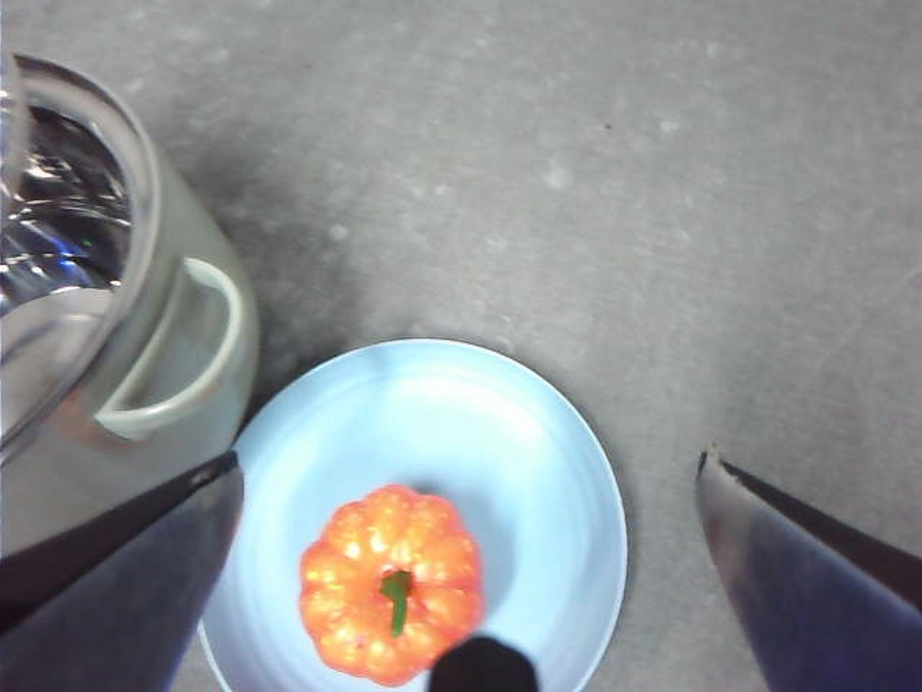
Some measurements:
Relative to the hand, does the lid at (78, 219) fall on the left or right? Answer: Left.
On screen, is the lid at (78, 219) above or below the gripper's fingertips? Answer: Above.
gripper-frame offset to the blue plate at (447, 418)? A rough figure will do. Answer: 13 millimetres left, then 91 millimetres down, then 195 millimetres forward.
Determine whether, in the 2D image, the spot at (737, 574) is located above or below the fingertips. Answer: Below.
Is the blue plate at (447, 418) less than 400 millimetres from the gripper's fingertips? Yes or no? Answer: Yes.
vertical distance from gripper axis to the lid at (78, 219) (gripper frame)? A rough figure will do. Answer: 8 millimetres up.
